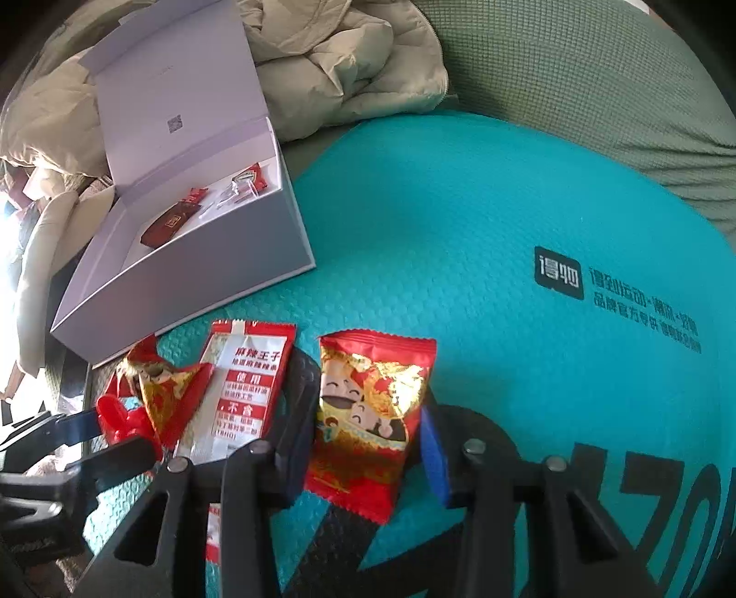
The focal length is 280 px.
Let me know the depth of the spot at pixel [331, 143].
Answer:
292 mm
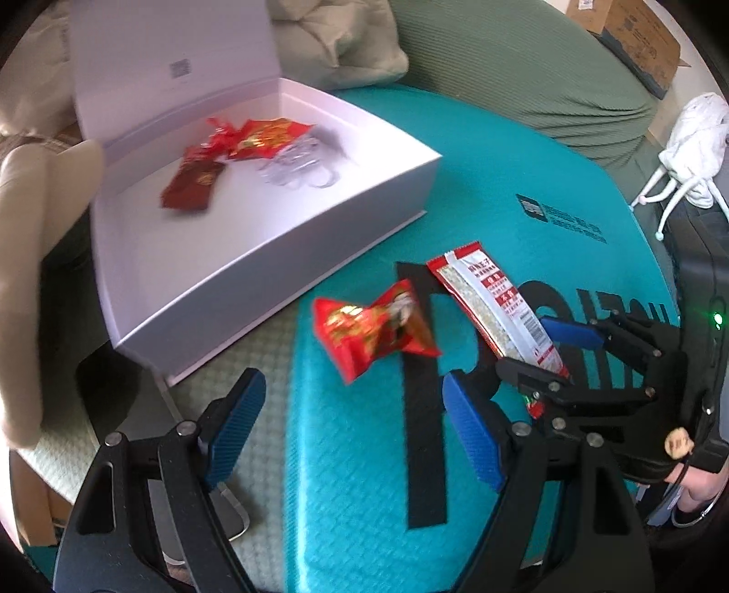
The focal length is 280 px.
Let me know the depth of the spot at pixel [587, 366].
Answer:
175 mm
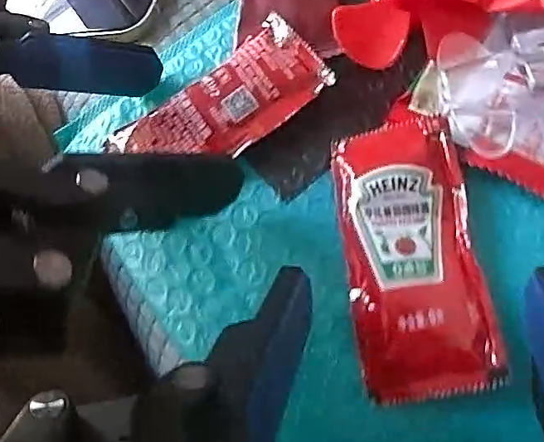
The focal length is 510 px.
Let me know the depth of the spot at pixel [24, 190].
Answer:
94 mm
